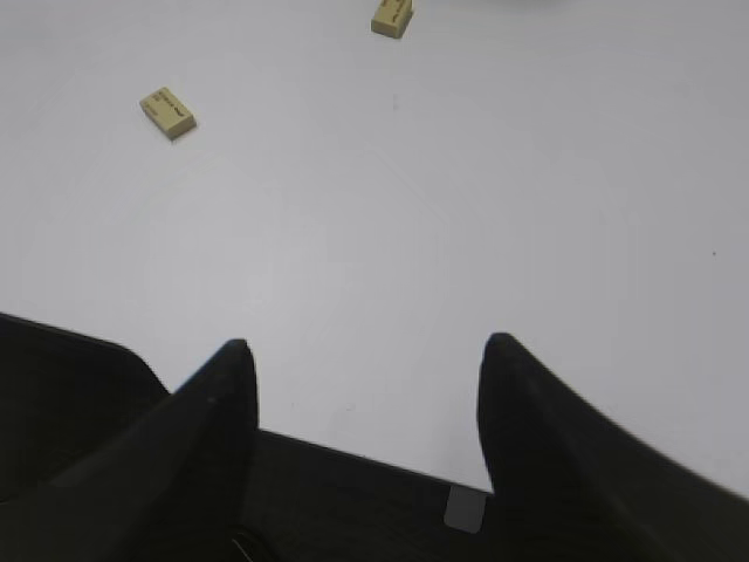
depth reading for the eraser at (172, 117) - 14.8 in
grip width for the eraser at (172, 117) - 0.9 in
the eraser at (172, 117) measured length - 1.4 in
